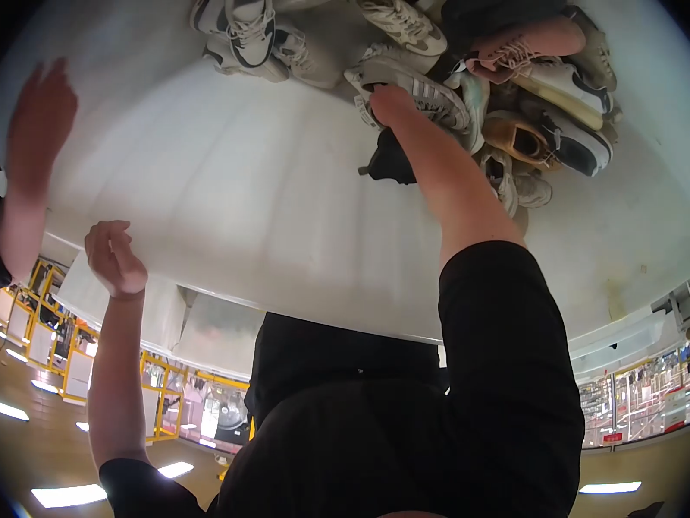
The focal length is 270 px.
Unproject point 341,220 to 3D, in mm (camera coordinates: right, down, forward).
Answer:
(-6, -66, 457)

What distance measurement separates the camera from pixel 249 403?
0.501 m

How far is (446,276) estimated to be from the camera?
256 millimetres

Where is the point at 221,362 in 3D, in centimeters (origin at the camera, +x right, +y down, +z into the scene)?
(-114.6, 94.1, 212.1)

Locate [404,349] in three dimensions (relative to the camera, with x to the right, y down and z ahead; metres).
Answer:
(0.102, 0.156, 0.430)

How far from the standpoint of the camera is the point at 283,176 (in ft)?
1.424

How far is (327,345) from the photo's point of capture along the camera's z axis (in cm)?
43.2

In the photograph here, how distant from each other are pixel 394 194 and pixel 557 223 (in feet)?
1.764

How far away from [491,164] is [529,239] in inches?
10.45

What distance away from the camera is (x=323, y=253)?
0.413 metres

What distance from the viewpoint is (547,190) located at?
25.03 inches

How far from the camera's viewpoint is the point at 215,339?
2.106m

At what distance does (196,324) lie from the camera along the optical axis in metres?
2.104

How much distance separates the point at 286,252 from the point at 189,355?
2.352m

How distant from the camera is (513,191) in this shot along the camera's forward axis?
0.639m
